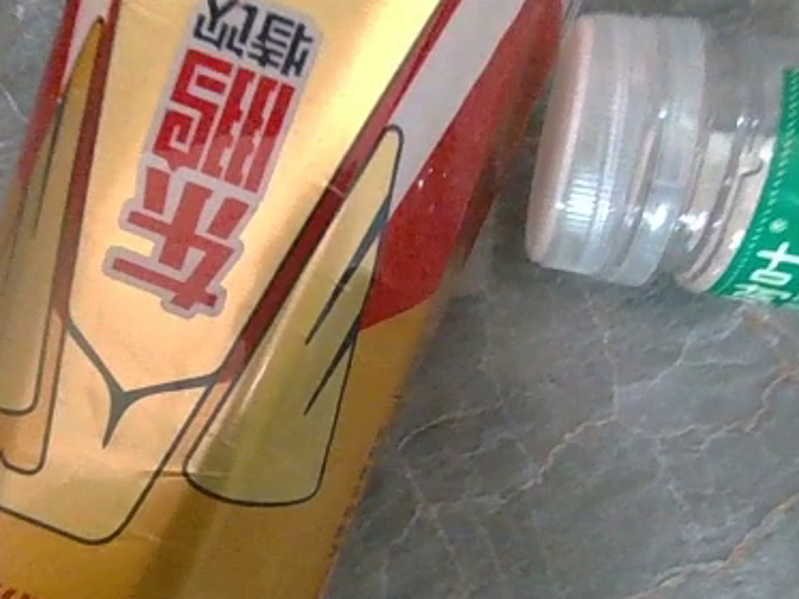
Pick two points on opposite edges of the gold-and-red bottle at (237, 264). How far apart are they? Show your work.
True span: about 5.9 cm
Edge pixels: (12, 195), (429, 324)
Apparent span = sqrt((429 - 12)^2 + (324 - 195)^2) = 436 px
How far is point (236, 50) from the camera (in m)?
0.099
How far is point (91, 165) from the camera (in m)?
0.103
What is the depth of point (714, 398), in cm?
16.1
